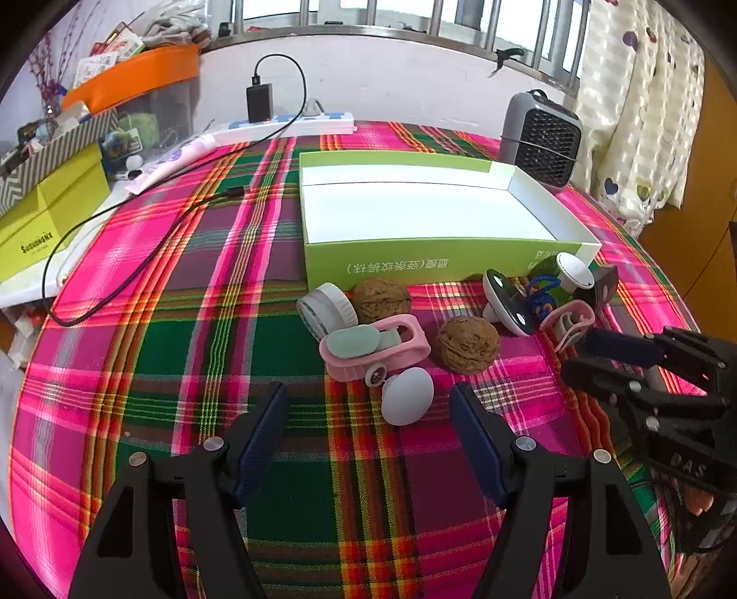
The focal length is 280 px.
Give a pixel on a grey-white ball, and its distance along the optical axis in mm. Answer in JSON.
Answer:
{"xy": [408, 402], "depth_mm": 105}

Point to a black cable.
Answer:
(146,263)

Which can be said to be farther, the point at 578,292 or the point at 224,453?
the point at 578,292

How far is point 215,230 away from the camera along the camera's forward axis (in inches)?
7.77

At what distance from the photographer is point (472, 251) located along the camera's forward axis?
15.5 cm

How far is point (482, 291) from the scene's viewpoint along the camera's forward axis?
173 mm

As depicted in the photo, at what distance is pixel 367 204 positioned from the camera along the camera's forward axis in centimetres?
22.7

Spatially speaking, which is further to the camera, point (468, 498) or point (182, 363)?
point (182, 363)

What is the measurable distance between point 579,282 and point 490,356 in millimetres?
92

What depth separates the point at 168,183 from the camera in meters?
0.26

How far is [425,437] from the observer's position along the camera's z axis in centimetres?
11.3

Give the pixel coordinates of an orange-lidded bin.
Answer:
(138, 83)

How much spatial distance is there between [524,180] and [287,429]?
31.9 cm

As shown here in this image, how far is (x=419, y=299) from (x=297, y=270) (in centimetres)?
7.7

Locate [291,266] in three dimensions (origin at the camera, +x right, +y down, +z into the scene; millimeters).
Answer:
(-49, -30, 174)

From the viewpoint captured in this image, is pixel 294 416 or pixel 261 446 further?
pixel 294 416

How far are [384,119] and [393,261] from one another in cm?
54.6

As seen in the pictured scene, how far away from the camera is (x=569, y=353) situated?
0.482ft

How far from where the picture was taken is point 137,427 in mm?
98

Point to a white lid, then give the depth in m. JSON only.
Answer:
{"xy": [327, 311], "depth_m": 0.123}

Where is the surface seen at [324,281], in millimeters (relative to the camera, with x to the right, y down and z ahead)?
(-24, -17, 150)
